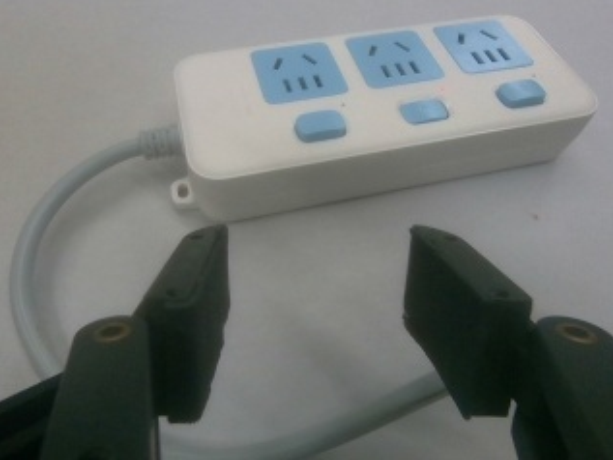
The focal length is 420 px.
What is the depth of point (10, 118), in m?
0.196
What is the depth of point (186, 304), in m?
0.070
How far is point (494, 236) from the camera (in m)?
0.168
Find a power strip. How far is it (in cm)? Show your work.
Pixel: (385, 103)
Edge pixels: (183, 142), (583, 82)
Apparent size = √((583 − 183)² + (142 − 82)²) = 404 px
True size ≈ 16.5 cm
Distance = focal length × true size / apparent size = 420 × 16.5 / 404 = 17.2 cm
